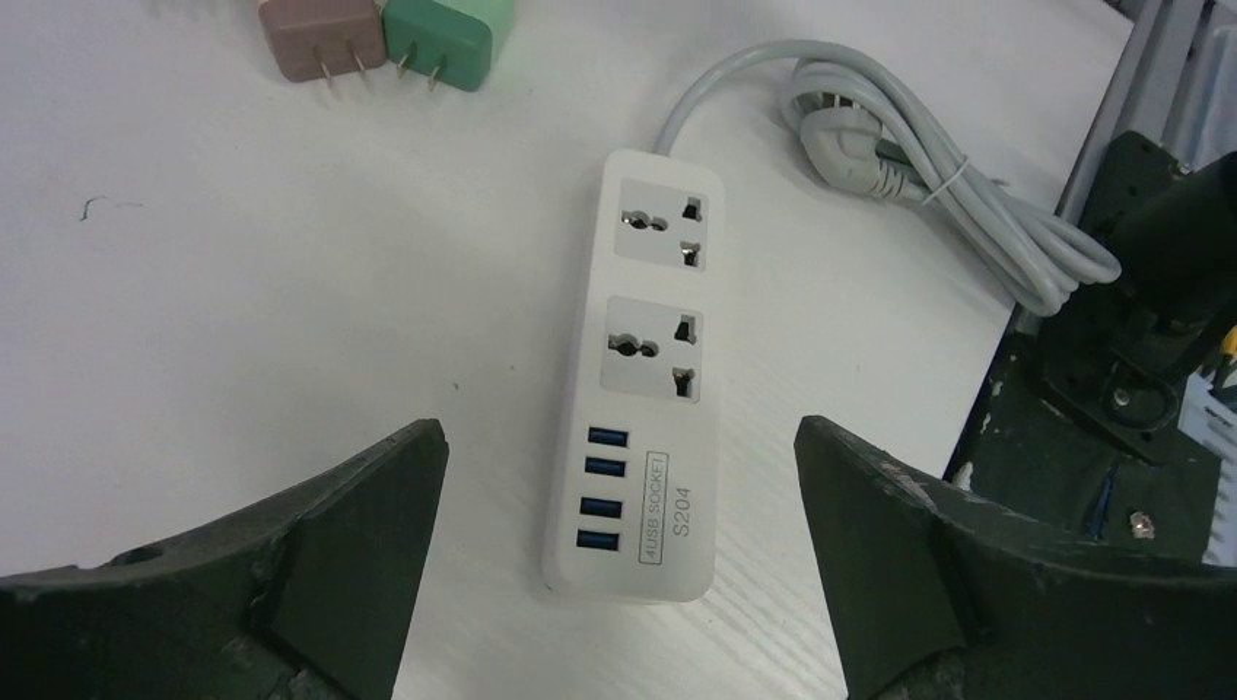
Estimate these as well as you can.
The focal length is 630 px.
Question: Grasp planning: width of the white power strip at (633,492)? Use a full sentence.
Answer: The width of the white power strip at (633,492) is 5.2 cm.

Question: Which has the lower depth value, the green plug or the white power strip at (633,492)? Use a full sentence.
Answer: From the camera's viewpoint, the closer of the green plug and the white power strip at (633,492) is the white power strip.

